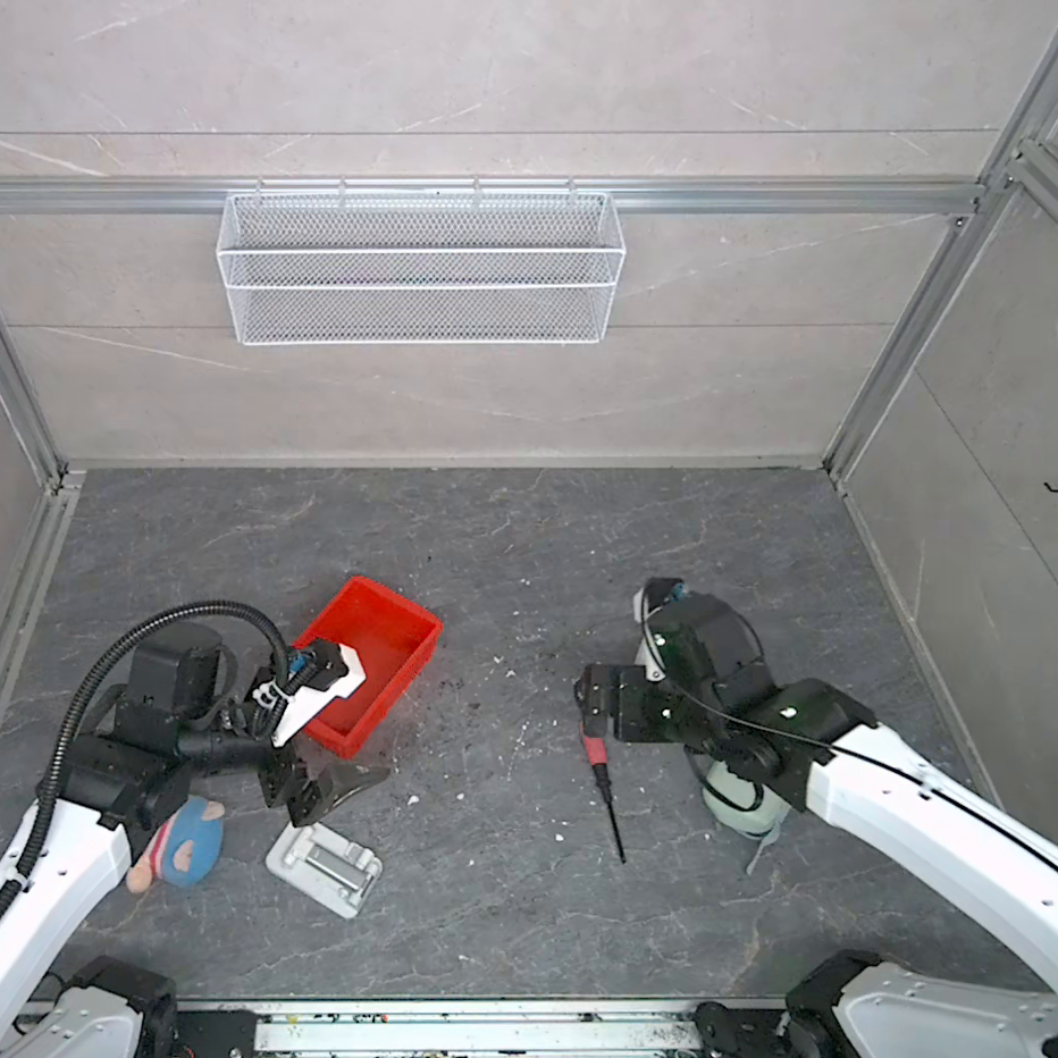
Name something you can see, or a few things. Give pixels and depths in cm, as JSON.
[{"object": "white wire mesh basket", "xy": [358, 283], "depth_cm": 102.5}]
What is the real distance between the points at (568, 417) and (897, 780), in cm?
77.7
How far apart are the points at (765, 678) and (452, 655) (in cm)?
45.6
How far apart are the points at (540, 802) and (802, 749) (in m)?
0.403
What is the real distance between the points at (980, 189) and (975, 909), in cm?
81.9
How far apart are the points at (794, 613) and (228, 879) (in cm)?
76.5
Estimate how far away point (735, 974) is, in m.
0.799
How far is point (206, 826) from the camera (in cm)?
83.2
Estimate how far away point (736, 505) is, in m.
1.196
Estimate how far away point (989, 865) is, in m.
0.469
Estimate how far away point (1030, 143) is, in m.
0.882
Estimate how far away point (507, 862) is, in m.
0.866
